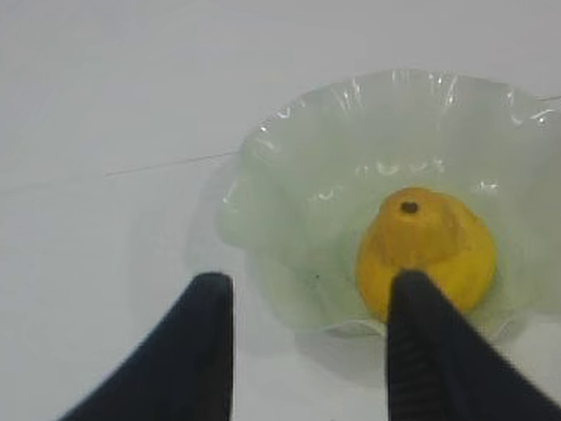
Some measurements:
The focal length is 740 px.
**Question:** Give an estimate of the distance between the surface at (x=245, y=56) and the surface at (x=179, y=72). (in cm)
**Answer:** 5.7 cm.

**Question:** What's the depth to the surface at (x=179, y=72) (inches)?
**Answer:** 23.9 in.

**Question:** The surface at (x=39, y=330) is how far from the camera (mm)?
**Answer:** 438 mm.

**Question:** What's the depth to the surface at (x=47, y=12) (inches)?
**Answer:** 27.4 in.

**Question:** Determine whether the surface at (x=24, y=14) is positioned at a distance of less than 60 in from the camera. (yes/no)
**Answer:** Yes.

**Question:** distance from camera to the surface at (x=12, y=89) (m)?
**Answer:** 0.611 m.

